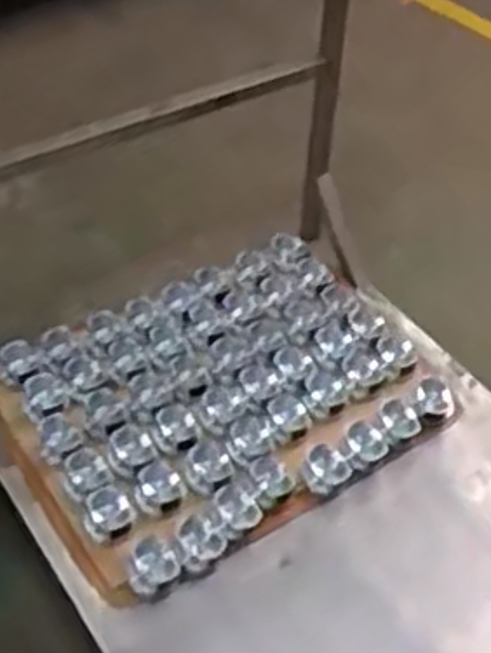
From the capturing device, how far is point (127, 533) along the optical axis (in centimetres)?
148.1

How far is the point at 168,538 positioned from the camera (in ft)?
4.844

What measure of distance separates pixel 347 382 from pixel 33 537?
0.528 meters

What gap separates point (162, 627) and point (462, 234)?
96.7 cm

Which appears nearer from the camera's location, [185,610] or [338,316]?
[185,610]

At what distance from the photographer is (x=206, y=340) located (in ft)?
5.690

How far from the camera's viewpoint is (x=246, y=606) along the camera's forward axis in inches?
55.88

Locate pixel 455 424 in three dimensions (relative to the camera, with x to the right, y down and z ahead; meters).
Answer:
(0.332, 0.153, 1.628)

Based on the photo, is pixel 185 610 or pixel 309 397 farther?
pixel 309 397

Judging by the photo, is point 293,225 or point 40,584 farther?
point 293,225

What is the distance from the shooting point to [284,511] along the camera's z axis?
1.531 m

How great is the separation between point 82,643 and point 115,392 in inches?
14.75

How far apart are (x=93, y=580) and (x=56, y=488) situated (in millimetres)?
137

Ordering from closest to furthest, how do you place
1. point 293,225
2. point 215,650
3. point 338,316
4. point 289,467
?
1. point 215,650
2. point 289,467
3. point 338,316
4. point 293,225

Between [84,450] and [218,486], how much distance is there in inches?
8.29

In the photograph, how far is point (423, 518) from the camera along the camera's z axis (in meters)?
1.563

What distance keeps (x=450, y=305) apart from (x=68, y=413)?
813 millimetres

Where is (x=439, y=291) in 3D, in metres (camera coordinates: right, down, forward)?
(0.387, -0.069, 2.030)

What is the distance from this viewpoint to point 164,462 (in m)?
1.558

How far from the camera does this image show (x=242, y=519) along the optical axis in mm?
1486

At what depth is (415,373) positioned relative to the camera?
5.461 ft

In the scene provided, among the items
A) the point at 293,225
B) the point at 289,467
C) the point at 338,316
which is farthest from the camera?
the point at 293,225

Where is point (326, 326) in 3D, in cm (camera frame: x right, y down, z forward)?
(13.9, -0.1, 175.3)
